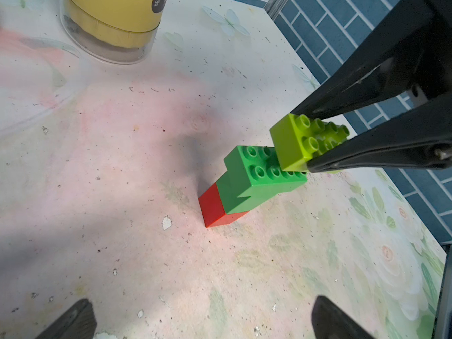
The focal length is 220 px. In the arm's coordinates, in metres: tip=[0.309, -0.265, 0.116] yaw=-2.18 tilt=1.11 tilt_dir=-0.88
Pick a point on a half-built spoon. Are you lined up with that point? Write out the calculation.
Half-built spoon: at (249, 183)
Where the gripper would land if lowered straight down: (139, 313)
Gap right in the image ~ 0.041 m
Gap up in the image ~ 0.067 m
Image right, in the arm's axes = (cos(yaw), sin(yaw)) = (cos(-2.18), sin(-2.18)) = (-0.572, -0.820)
Image up, in the arm's axes = (-sin(yaw), cos(yaw)) = (0.820, -0.572)
Move = gap right * image right + gap up * image up = 0.041 * (-0.572, -0.820) + 0.067 * (0.820, -0.572) = (0.031, -0.072) m
Target = tip + move = (0.309, -0.265) + (0.031, -0.072) = (0.340, -0.337) m
Length of the move = sqrt(0.031**2 + (-0.072)**2) = 0.078 m
Lined up (within 0.02 m)? 0.078 >= 0.02, so no
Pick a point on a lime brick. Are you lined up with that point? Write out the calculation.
Lime brick: at (293, 141)
Where the gripper would land if lowered straight down: (139, 313)
Gap right in the image ~ 0.052 m
Gap up in the image ~ 0.083 m
Image right, in the arm's axes = (cos(yaw), sin(yaw)) = (cos(-2.18), sin(-2.18)) = (-0.572, -0.820)
Image up, in the arm's axes = (-sin(yaw), cos(yaw)) = (0.820, -0.572)
Move = gap right * image right + gap up * image up = 0.052 * (-0.572, -0.820) + 0.083 * (0.820, -0.572) = (0.038, -0.090) m
Target = tip + move = (0.309, -0.265) + (0.038, -0.090) = (0.347, -0.355) m
Length of the move = sqrt(0.038**2 + (-0.090)**2) = 0.098 m
Lined up (within 0.02 m)? 0.098 >= 0.02, so no
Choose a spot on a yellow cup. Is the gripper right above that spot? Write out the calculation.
Yellow cup: at (110, 2)
Where the gripper would land if lowered straight down: (139, 313)
Gap right in the image ~ -0.080 m
Gap up in the image ~ 0.235 m
Image right, in the arm's axes = (cos(yaw), sin(yaw)) = (cos(-2.18), sin(-2.18)) = (-0.572, -0.820)
Image up, in the arm's axes = (-sin(yaw), cos(yaw)) = (0.820, -0.572)
Move = gap right * image right + gap up * image up = -0.080 * (-0.572, -0.820) + 0.235 * (0.820, -0.572) = (0.238, -0.069) m
Target = tip + move = (0.309, -0.265) + (0.238, -0.069) = (0.547, -0.334) m
Length of the move = sqrt(0.238**2 + (-0.069)**2) = 0.248 m
Lined up (within 0.02 m)? 0.248 >= 0.02, so no
